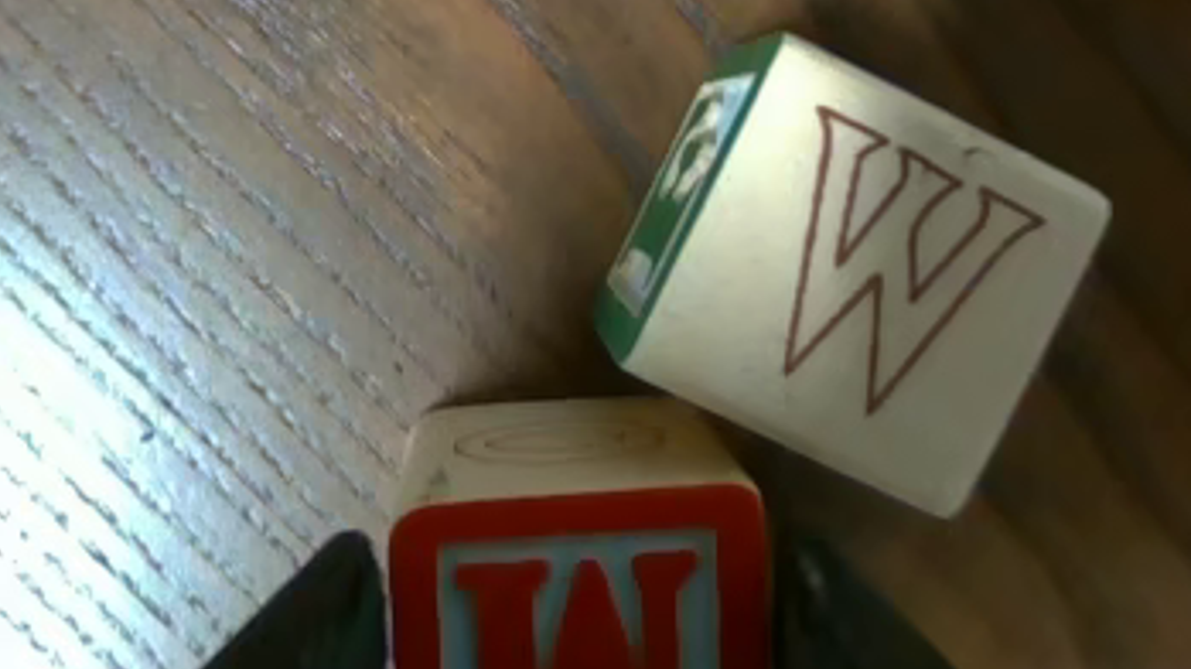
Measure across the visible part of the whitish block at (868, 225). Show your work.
Real size ≈ 2.8 cm
Opposite edges: (766, 431), (928, 107)
Apparent size = √((928 − 766)² + (431 − 107)²) = 362 px
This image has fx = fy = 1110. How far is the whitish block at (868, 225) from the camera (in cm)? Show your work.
Distance from the camera = focal length × real size ÷ apparent size = 1110 × 2.8 ÷ 362 = 8.6 cm
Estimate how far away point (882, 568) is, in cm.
12.1
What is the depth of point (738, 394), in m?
0.087
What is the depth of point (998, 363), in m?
0.088
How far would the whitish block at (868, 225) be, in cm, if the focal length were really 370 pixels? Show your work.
Distance from the camera = focal length × real size ÷ apparent size = 370 × 2.8 ÷ 362 = 2.9 cm
